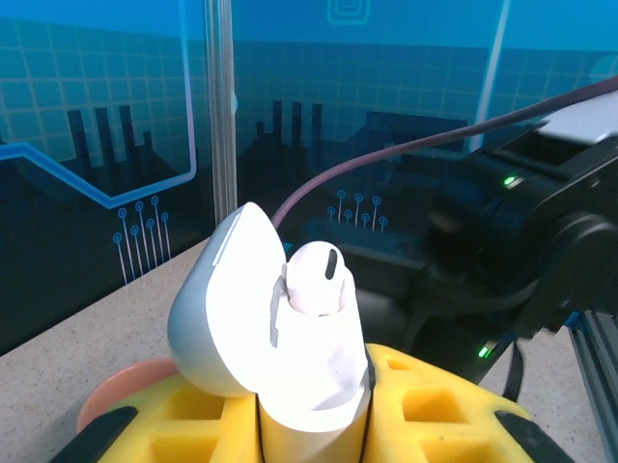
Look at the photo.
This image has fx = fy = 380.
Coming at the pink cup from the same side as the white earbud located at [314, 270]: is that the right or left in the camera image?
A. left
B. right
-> B
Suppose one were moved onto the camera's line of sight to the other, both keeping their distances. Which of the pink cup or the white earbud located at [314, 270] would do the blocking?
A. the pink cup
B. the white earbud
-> B
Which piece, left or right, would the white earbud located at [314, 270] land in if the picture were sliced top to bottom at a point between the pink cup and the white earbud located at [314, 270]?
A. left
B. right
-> B
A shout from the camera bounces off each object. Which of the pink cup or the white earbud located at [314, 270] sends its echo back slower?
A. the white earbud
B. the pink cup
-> B
